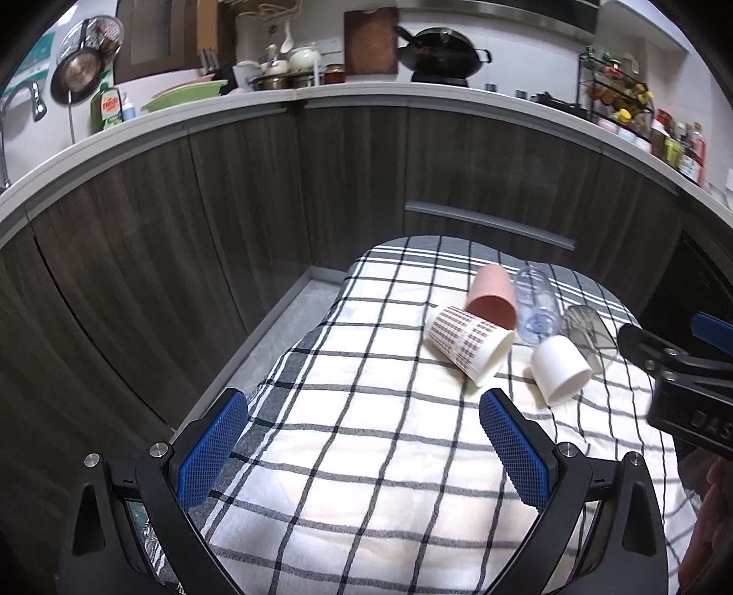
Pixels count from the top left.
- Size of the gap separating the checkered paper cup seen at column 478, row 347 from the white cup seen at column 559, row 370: 1.1 inches
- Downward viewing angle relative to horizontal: 39°
